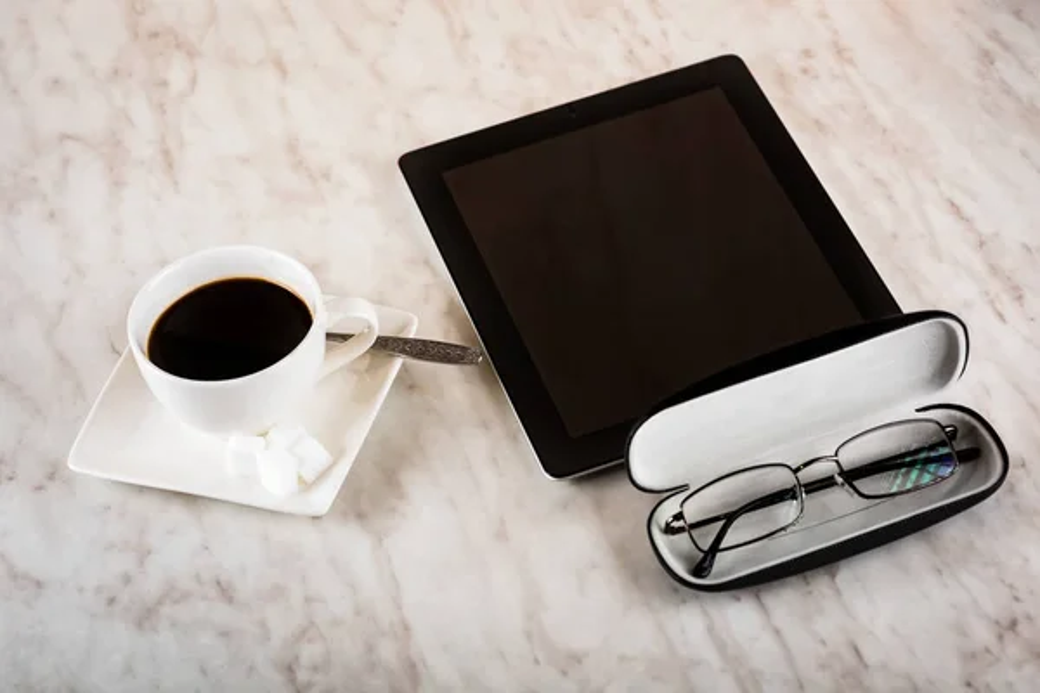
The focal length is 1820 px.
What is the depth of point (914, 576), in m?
0.794
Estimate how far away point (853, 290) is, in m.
0.857
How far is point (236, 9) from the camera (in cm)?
97.9
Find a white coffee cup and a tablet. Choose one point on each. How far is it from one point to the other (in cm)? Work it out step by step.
White coffee cup: at (260, 385), depth ≈ 76.5 cm
Tablet: at (637, 250), depth ≈ 87.1 cm
Gap in the image plane ≈ 17.7 cm
Depth gap = 87.1 - 76.5 = 10.6 cm
Distance = √(gap in the image plane² + depth gap²) = √(17.7² + 10.6²) = 20.6 cm
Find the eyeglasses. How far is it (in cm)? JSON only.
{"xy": [786, 492], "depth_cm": 80.2}
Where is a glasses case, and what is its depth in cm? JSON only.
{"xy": [810, 428], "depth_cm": 81.5}
